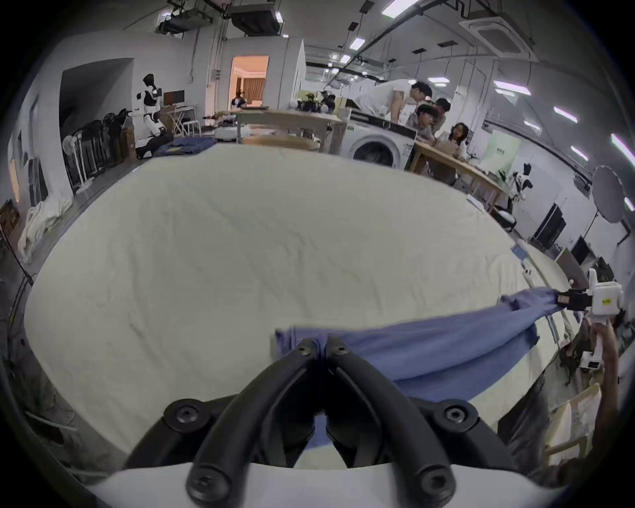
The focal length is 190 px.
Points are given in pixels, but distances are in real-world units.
**Question:** Length of the straight line joining the spot at <250, 240> and the spot at <264, 276>?
**Answer:** Around 3.2 in

**Question:** Range to the spot at <159, 203>?
**Answer:** Around 13.6 in

**Question:** How much farther than the spot at <264, 276> is the spot at <250, 240> from the camera?
**Answer:** Around 1.8 in

**Question:** Please give distance of the spot at <258, 318> from the spot at <389, 106>.
**Answer:** Around 81.9 in

**Question:** Which is more close to camera, the spot at <258, 318> or the spot at <334, 189>?
**Answer:** The spot at <258, 318>

**Question:** The spot at <365, 117> is it farther from camera than the spot at <389, 106>?
**Answer:** No

**Question:** What distance separates the spot at <159, 203> from the spot at <334, 189>?
**Answer:** Around 19.0 in

